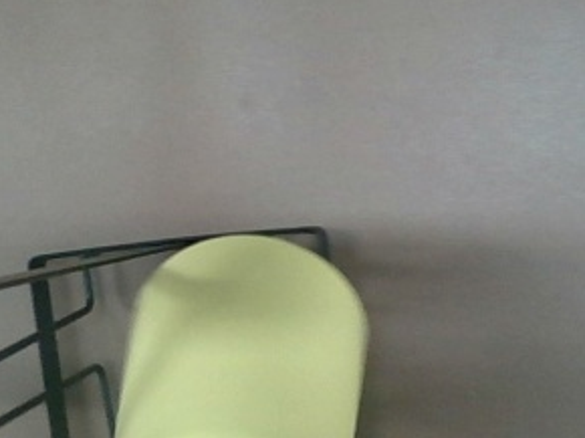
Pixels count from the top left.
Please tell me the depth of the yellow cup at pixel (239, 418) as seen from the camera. Approx. 7.2 inches
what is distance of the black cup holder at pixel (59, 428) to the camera Approx. 13.6 inches
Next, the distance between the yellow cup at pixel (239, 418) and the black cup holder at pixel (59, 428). Approx. 7.6 inches
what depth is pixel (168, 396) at Approx. 7.6 inches
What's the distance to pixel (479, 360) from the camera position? Approx. 12.4 inches
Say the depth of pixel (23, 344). Approx. 13.2 inches
